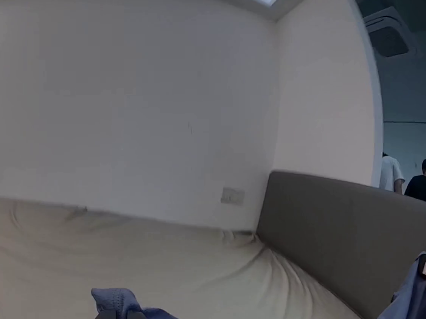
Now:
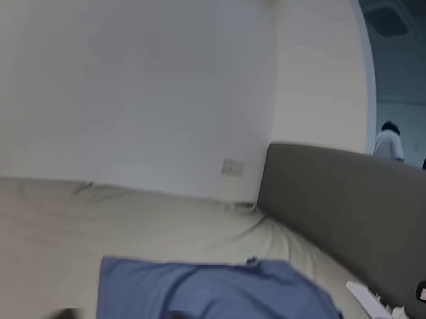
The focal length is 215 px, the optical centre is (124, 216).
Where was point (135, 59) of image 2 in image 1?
[135, 81]
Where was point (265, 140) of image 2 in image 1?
[266, 169]
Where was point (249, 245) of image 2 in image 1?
[248, 282]
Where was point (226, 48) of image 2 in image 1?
[228, 71]
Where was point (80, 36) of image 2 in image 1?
[80, 54]
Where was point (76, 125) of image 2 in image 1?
[72, 148]
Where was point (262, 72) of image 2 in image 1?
[264, 96]
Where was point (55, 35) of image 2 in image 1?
[54, 53]
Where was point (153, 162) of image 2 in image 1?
[150, 189]
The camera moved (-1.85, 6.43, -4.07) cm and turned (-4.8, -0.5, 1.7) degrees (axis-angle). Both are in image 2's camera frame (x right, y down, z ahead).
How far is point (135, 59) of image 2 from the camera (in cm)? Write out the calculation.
In image 1: (135, 81)
Lens distortion: too large to triangulate
Depth ≈ 116.3 cm
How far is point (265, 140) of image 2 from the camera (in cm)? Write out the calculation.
In image 1: (266, 169)
Lens distortion: too large to triangulate
Depth ≈ 130.2 cm
